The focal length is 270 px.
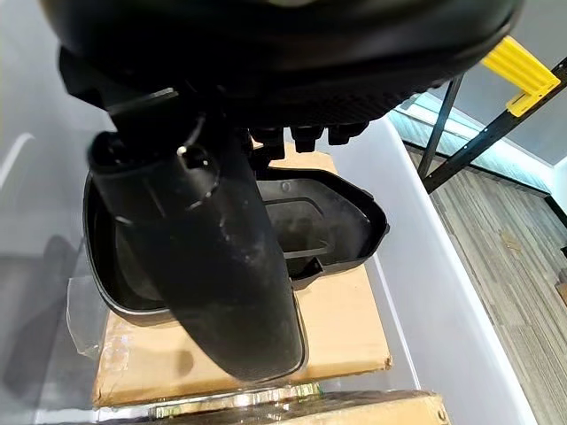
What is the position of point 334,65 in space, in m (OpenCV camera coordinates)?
(0.010, -0.028, 0.049)

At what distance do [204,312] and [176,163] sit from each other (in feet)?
0.137

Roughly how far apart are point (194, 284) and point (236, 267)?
0.037 feet

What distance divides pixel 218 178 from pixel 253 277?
2.8 cm

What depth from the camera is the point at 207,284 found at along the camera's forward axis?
2.63 inches

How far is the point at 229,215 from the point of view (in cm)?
6.1

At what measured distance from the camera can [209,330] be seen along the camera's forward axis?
0.078m

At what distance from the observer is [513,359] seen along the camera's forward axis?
966 mm

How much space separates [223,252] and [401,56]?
2.09 inches

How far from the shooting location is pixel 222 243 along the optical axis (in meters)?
0.062

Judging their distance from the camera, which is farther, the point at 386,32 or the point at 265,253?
the point at 265,253

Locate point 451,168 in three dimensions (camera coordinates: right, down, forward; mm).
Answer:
(439, -132, 695)

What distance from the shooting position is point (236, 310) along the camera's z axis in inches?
2.91

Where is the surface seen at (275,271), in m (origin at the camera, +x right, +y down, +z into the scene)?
(-0.002, 0.015, 0.076)

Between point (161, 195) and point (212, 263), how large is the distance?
0.020 meters

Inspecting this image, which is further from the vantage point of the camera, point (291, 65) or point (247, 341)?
point (247, 341)

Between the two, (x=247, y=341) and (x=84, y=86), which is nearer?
(x=84, y=86)

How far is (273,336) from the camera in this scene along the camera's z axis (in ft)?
0.277

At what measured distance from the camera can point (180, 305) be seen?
70 mm

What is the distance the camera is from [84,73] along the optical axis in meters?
0.052
